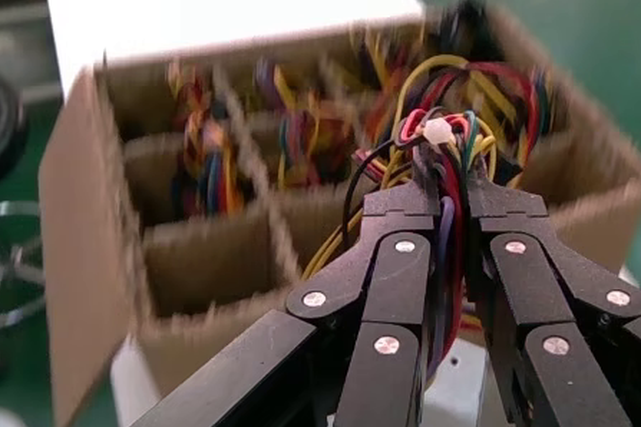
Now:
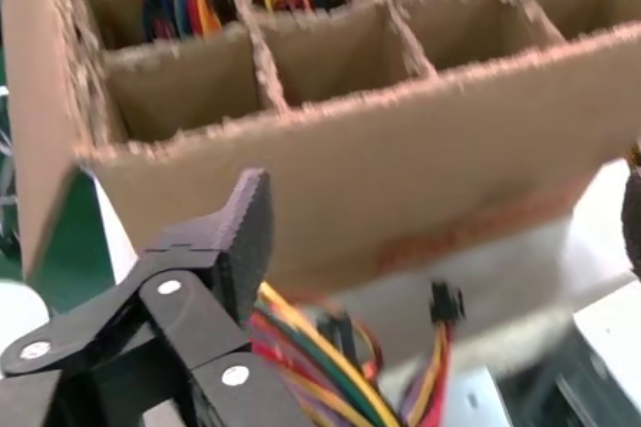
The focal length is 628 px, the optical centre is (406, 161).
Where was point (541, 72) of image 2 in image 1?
hidden
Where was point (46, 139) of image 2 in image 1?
[92, 313]
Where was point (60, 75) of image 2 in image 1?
[112, 260]
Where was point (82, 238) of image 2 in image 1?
hidden
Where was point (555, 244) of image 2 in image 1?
hidden
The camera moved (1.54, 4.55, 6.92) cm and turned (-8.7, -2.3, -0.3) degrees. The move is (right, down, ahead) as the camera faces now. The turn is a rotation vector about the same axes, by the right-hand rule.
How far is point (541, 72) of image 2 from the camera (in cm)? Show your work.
Match in image 1: hidden, so can't triangulate
Depth by eye ~ 37.5 cm
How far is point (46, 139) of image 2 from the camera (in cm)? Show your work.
Match in image 1: (92, 313)
Lens distortion: small
Without the rotation = (92, 313) rotated by (8.7, 2.3, 0.3) degrees = (129, 212)
Shift in x = 129 - 46 = 83 px
Pixels from centre = 129 - 406 = -277 px
Depth = (focal length * move right - pixels from centre * move ahead) / shift = (628 * 1.54 - (-277) * 6.92) / 83 = (967.12 - (-1916.84)) / 83 = 2883.96 / 83 = 34.7 cm
